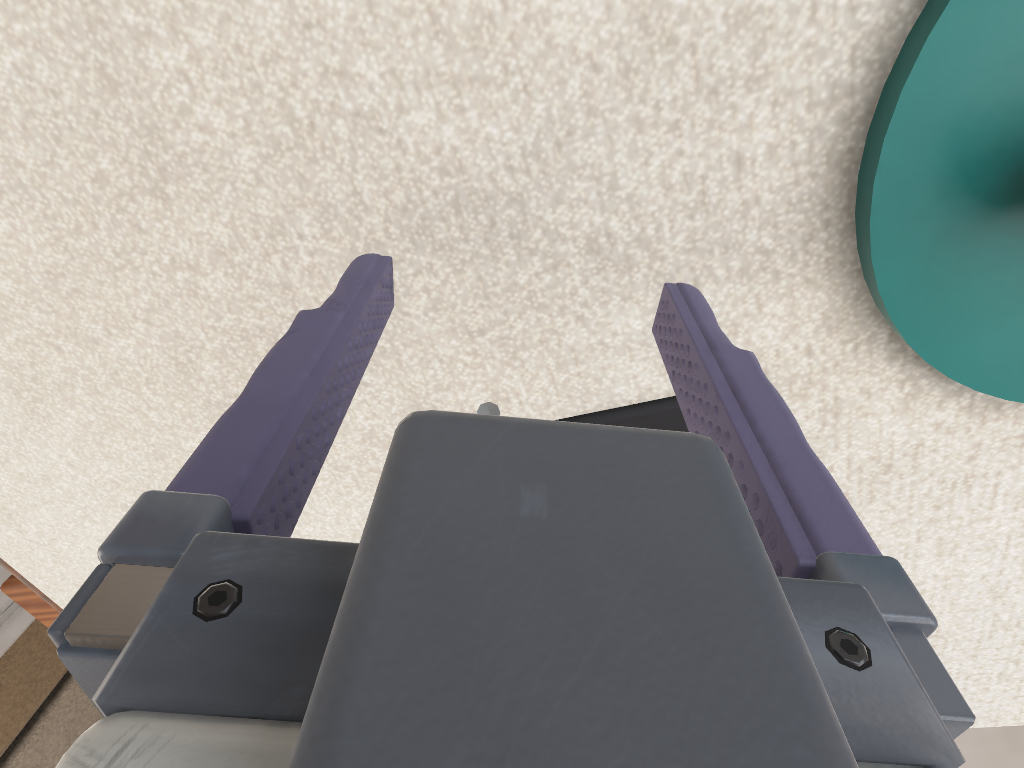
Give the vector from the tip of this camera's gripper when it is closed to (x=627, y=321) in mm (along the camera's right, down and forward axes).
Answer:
(37, 5, 30)

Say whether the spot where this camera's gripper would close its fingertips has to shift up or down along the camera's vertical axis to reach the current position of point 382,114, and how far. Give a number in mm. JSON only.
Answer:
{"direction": "up", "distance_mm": 55}

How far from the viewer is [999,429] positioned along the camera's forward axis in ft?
0.683

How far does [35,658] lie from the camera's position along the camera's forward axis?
1.551m

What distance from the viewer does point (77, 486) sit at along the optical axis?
0.273 meters

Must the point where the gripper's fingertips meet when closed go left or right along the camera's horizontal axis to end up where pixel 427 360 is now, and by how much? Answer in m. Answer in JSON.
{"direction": "left", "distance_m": 0.038}

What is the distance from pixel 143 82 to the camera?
0.166 metres

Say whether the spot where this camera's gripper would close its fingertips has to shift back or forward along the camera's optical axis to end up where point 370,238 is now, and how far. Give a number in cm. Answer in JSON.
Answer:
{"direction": "forward", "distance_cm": 2.1}

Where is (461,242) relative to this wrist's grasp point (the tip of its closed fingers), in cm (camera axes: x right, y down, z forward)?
(-2.2, -2.1, 1.9)

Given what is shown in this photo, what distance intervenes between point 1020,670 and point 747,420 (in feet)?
1.059

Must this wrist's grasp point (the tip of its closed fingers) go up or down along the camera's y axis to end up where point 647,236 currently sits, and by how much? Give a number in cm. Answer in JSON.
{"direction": "up", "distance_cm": 2.1}

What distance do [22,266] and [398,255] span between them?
0.147 m

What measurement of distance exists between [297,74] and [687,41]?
0.370 ft

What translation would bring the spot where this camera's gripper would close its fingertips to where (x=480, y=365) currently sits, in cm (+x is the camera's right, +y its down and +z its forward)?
(-1.7, 2.0, 4.6)

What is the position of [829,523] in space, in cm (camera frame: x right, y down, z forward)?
(5.1, 2.2, 8.7)

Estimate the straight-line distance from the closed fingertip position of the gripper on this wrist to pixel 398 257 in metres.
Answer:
0.053

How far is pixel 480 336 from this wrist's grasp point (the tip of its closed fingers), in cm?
4.3

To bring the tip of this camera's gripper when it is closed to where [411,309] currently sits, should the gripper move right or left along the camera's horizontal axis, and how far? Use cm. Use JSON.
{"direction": "left", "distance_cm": 4.2}

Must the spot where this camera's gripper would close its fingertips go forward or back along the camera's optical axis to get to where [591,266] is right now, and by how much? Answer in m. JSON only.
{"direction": "forward", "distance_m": 0.020}

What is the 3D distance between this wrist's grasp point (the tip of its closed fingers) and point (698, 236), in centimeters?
6.1
